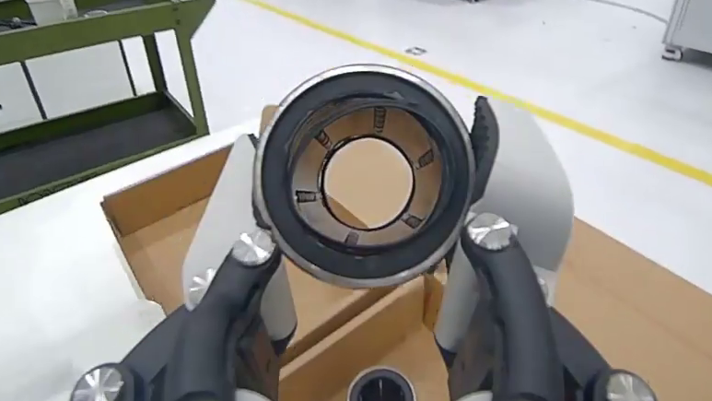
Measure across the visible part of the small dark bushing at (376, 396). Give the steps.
Actual size ≈ 5.0 cm
Opposite edges: (348, 399), (414, 394)
Size in pixels = √((414 - 348)² + (399 - 394)²) = 66 px
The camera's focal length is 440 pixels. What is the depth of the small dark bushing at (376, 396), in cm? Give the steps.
Depth = focal length · actual size / size in pixels = 440 · 5.0 / 66 = 33.3 cm
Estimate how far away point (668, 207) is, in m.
1.49
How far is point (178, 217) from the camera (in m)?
0.59
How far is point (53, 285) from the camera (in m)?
0.50
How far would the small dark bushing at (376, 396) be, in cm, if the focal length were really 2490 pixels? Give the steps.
Depth = focal length · actual size / size in pixels = 2490 · 5.0 / 66 = 188.6 cm
